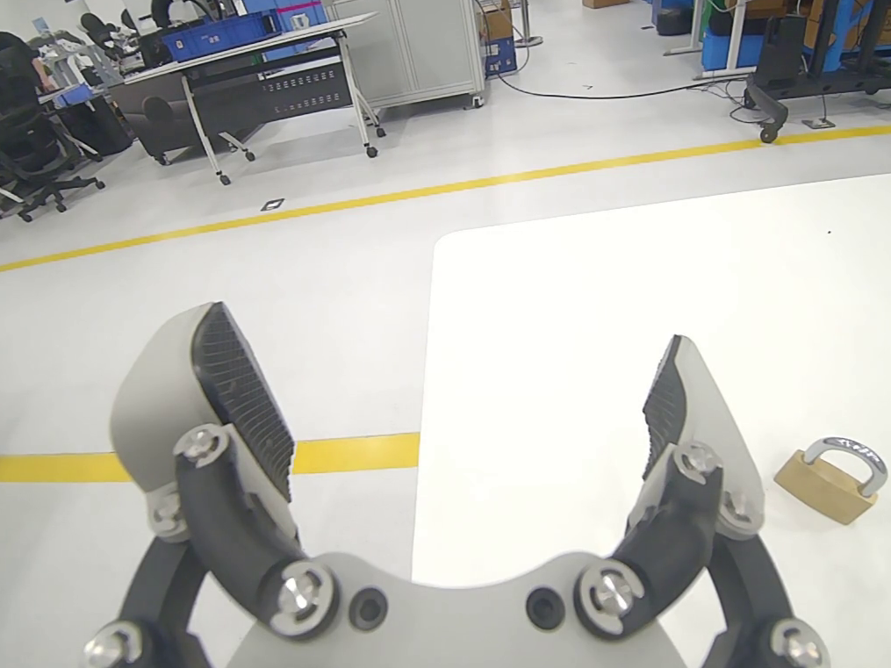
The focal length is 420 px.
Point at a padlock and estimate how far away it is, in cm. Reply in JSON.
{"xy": [809, 477], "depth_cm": 24.0}
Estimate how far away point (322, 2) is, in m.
2.683
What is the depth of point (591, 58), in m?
3.518
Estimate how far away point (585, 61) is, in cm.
347.8
